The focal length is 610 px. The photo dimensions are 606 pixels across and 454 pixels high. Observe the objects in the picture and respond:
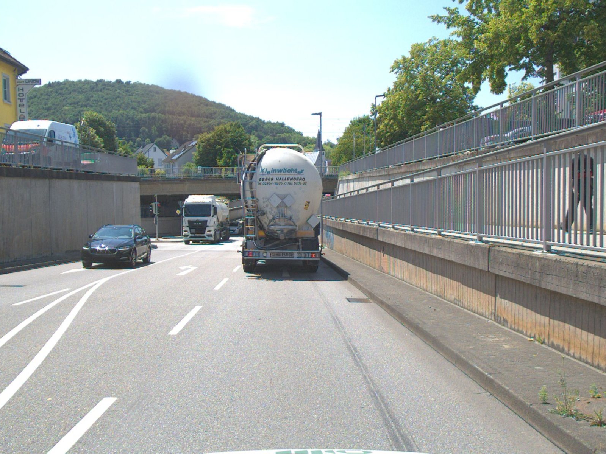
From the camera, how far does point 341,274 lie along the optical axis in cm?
1977

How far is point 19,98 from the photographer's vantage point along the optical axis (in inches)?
1651

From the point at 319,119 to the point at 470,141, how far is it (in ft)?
58.7

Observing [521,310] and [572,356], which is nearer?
[572,356]

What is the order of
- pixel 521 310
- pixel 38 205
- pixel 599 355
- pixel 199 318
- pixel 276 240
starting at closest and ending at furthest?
pixel 599 355 < pixel 521 310 < pixel 199 318 < pixel 276 240 < pixel 38 205

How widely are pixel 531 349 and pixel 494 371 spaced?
1188 mm

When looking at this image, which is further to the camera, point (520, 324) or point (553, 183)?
point (520, 324)

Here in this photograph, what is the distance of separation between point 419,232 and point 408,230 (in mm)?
1101

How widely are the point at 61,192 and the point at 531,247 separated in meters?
22.8

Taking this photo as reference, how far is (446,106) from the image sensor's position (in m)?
35.9

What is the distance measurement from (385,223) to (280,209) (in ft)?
10.3

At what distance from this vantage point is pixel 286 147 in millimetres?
18311

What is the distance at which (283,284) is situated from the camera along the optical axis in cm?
1614

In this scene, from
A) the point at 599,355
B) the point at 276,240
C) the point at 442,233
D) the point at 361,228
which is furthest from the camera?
the point at 361,228

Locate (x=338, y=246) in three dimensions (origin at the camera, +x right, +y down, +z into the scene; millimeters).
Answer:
(1822, 963, 32031)

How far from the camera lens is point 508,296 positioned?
8.42m

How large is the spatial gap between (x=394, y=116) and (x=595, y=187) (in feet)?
106

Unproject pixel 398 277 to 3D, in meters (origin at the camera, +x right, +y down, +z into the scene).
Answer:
(2.47, 1.26, 15.92)

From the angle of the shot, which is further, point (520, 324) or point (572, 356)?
point (520, 324)

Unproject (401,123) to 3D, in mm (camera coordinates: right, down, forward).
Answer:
(6451, -6502, 40212)

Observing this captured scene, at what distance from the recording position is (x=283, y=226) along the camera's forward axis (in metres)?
17.5

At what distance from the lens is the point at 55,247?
2589 cm

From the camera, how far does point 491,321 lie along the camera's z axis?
348 inches
